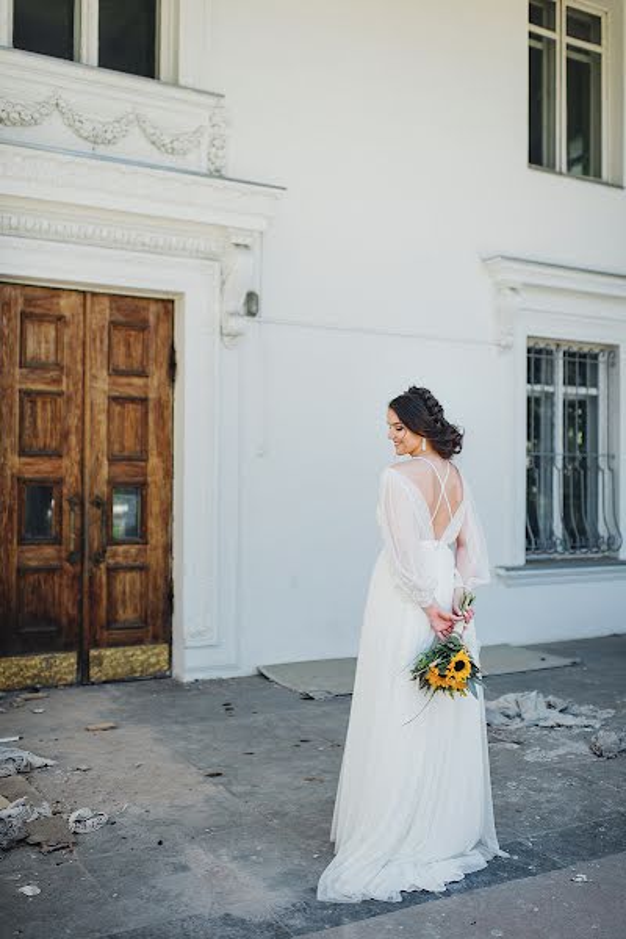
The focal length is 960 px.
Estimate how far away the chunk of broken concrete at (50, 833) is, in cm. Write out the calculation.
Opposite edges: (26, 841), (74, 841)
Real span ≈ 20.0 cm
Apparent span = 74 − 26 = 48 px
Depth = focal length × real span ÷ apparent span = 960 × 20.0 ÷ 48 = 400.0 cm
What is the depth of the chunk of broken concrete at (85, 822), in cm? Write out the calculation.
Opposite edges: (68, 824), (108, 816)
Real span ≈ 17.7 cm
Apparent span = √((108 − 68)² + (824 − 816)²) = 41 px
Depth = focal length × real span ÷ apparent span = 960 × 17.7 ÷ 41 = 414.4 cm
